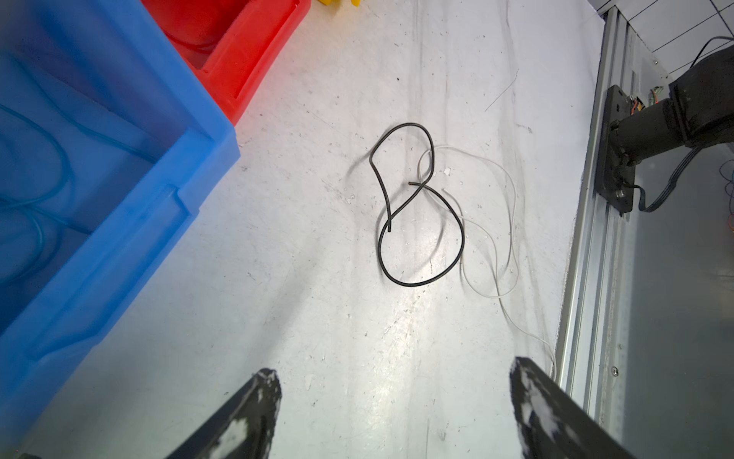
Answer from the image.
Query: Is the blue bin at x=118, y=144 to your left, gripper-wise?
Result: yes
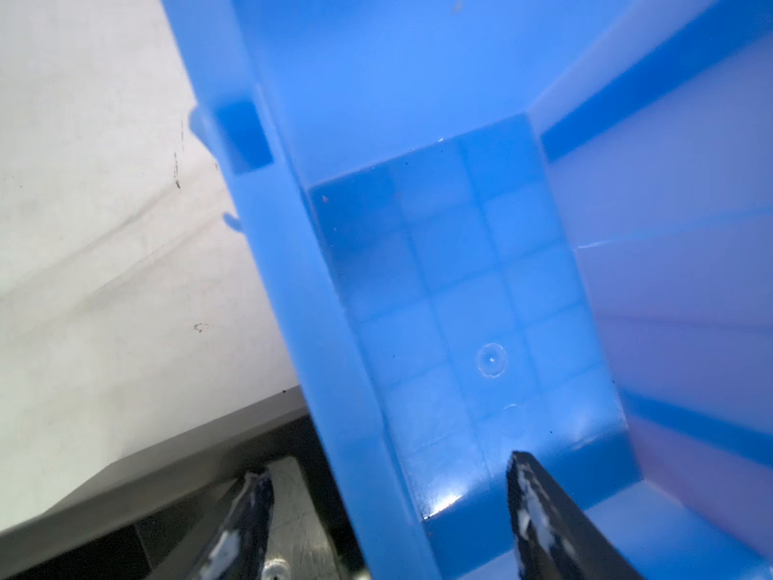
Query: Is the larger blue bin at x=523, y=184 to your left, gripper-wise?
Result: no
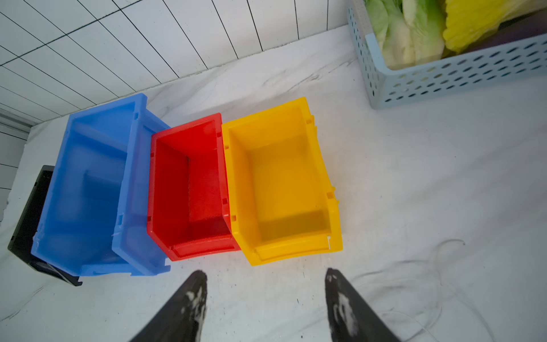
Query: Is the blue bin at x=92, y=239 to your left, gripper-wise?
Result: yes
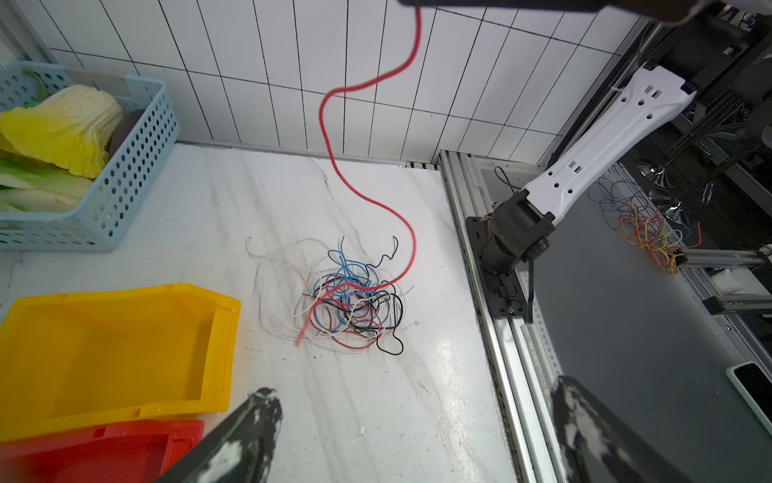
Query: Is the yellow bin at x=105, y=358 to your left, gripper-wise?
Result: yes
